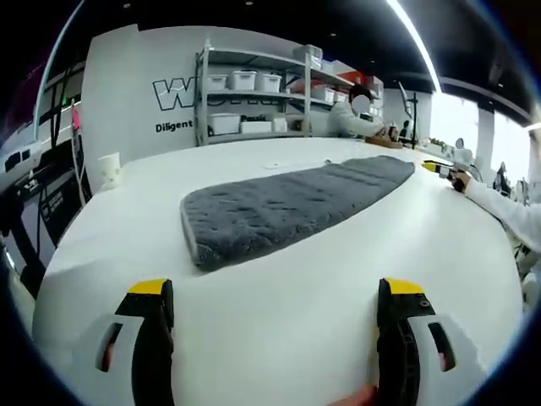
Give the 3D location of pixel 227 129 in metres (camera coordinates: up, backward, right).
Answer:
(0.945, -2.127, -0.595)

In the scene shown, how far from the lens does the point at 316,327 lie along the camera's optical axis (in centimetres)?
8.9

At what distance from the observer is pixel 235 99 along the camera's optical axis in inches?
92.26

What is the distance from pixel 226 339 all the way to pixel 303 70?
327.1cm

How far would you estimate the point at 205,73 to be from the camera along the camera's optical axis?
1.45 meters

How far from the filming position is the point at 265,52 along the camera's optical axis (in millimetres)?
2218

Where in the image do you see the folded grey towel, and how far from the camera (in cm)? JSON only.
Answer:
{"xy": [287, 207], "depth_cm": 21.4}

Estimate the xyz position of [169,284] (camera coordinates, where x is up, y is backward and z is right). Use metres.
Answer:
(-0.057, -0.101, -0.073)

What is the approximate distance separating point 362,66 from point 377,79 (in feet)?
2.98

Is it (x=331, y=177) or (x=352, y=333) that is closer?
(x=352, y=333)

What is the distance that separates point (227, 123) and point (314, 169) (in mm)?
2071

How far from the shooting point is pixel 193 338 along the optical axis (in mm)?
77

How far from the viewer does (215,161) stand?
19.90 inches

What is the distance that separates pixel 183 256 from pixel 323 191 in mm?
205

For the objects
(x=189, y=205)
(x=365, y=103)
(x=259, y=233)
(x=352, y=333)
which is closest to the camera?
(x=352, y=333)

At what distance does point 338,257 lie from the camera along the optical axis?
0.15m

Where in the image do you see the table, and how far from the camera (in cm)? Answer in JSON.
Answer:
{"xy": [279, 288], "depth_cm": 12.0}

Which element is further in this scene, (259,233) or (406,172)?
(406,172)

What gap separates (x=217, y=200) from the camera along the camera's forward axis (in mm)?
227
